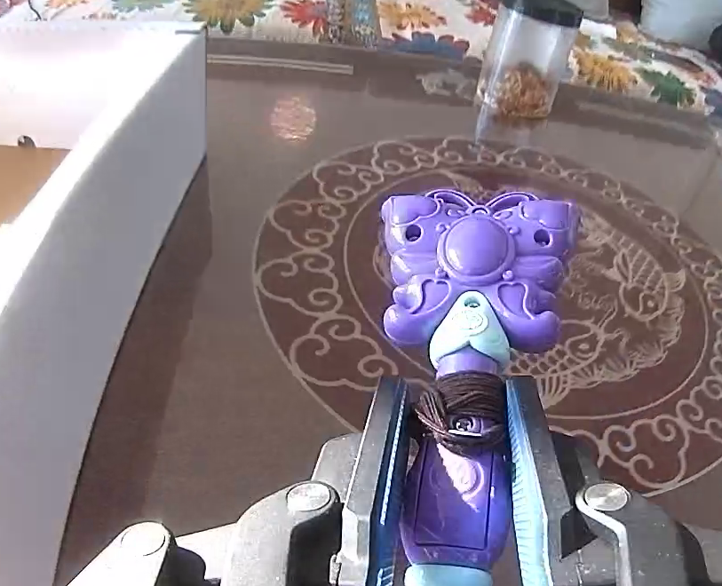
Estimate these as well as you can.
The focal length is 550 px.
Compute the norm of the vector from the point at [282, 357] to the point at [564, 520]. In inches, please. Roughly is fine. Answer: Around 8 inches
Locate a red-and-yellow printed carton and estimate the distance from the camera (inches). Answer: Not in this picture
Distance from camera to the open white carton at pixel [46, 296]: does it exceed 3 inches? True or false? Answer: True
